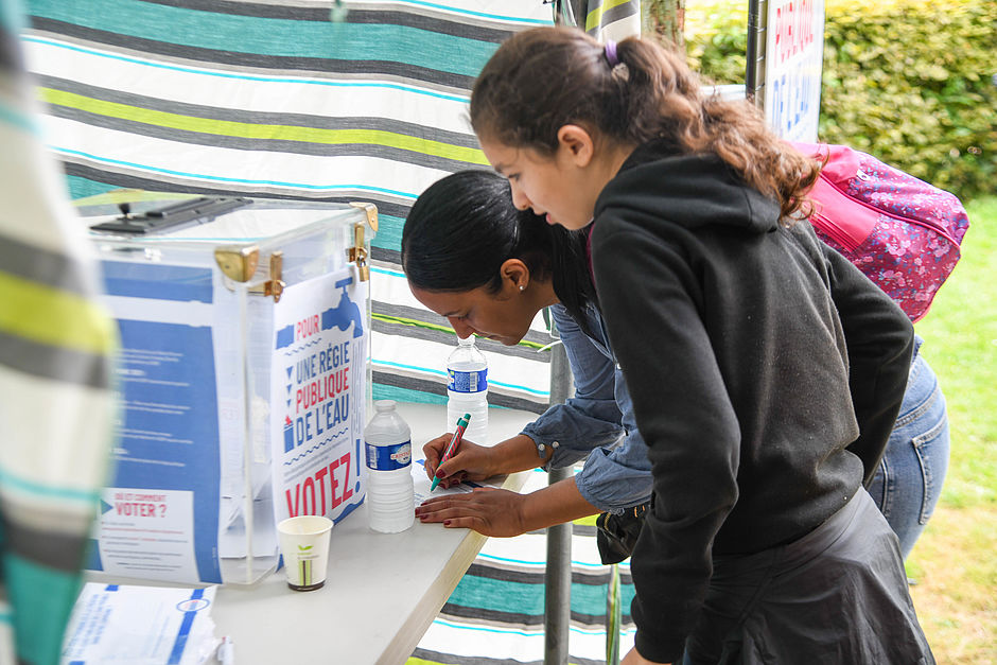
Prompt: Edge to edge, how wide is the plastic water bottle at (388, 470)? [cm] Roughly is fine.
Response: 6 centimetres

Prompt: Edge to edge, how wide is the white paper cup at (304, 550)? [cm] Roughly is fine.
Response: 6 centimetres

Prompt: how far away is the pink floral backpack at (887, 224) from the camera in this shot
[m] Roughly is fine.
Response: 2.18 metres

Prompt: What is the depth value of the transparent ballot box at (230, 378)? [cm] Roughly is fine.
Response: 180 centimetres

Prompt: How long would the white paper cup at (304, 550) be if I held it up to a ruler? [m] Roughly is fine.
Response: 0.10 metres

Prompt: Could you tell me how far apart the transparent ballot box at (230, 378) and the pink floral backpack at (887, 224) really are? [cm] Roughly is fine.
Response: 103 centimetres

